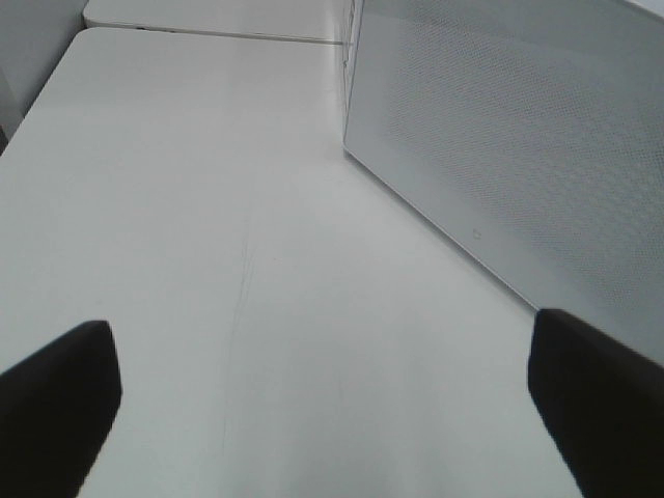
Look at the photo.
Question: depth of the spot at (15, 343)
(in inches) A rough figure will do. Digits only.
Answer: 15

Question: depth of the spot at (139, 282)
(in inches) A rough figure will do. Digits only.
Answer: 16

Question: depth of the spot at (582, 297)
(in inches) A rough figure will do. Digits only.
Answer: 15

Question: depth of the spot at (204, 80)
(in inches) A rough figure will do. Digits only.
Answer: 24

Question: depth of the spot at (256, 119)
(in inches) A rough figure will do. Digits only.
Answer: 22

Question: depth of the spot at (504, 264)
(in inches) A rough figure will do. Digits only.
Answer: 17

